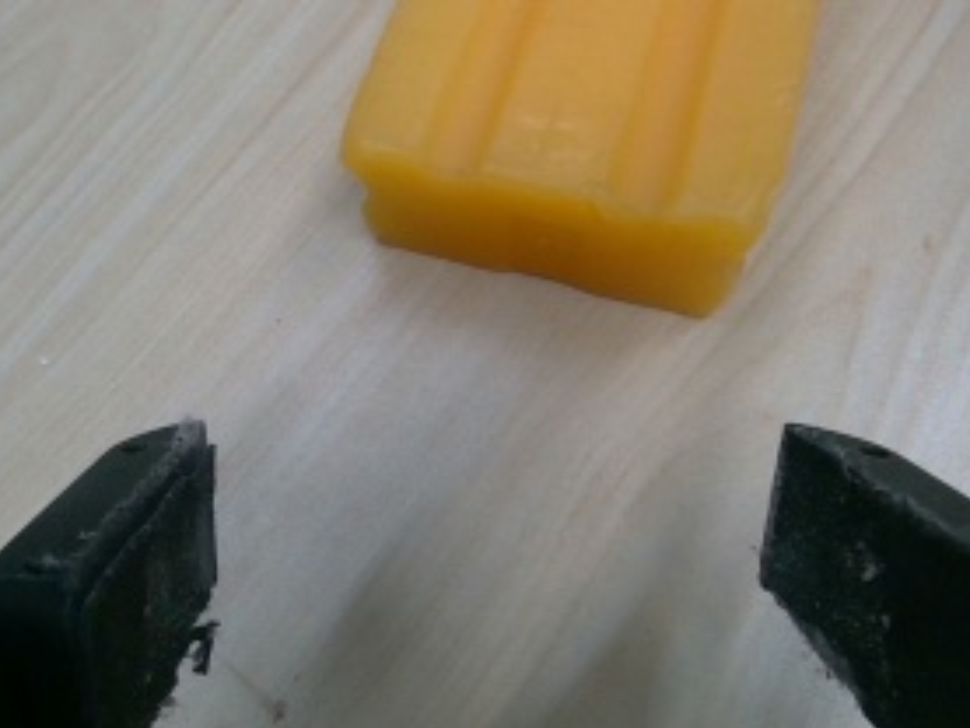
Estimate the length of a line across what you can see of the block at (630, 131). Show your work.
True size ~ 6.9 cm
Edge pixels: (367, 73), (784, 165)
Size in the image = sqrt((784 - 367)**2 + (165 - 73)**2) = 427 px
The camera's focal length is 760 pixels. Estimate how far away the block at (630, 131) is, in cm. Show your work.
Distance from the camera = focal length * true size / size in the image = 760 * 6.9 / 427 = 12.3 cm
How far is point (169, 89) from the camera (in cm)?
17.5
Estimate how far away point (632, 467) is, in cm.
13.3
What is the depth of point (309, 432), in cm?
14.2
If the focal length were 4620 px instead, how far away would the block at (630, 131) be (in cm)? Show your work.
Distance from the camera = focal length * true size / size in the image = 4620 * 6.9 / 427 = 74.7 cm
